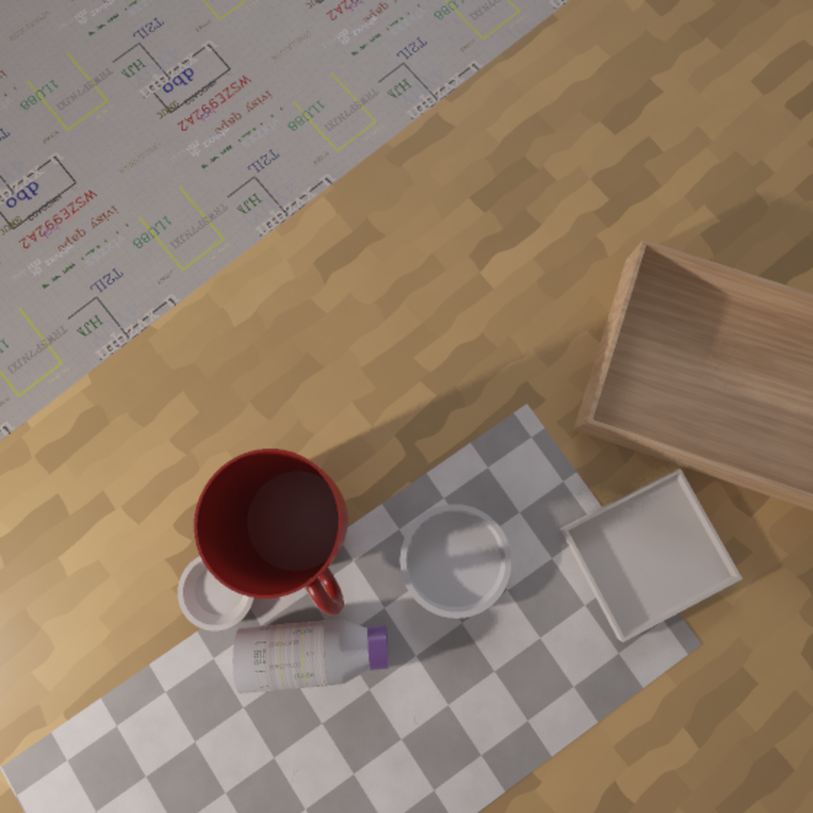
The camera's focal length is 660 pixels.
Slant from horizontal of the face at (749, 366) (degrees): 0 degrees
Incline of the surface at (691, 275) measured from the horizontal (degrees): 89 degrees
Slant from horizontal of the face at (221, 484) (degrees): 88 degrees
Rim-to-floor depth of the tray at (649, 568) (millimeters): 10 millimetres
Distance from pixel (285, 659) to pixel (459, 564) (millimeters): 144 millimetres
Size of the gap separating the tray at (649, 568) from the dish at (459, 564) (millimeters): 44 millimetres
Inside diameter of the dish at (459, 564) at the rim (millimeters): 74 millimetres
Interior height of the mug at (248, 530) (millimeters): 105 millimetres
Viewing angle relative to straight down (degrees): 9 degrees
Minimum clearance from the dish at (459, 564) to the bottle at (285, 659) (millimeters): 28 millimetres
